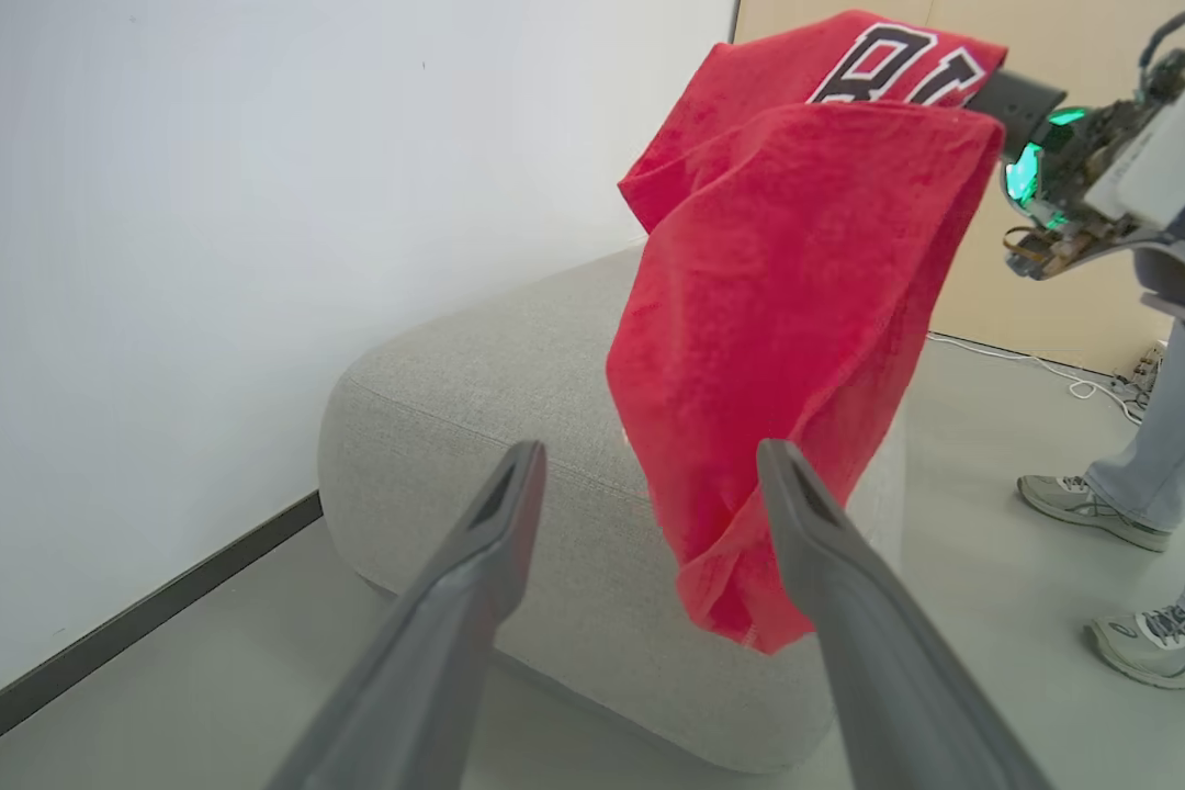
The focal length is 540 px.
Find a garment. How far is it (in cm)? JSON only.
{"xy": [801, 188], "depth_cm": 17.4}
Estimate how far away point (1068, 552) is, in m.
0.917
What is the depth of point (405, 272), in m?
0.780
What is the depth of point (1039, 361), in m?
1.688
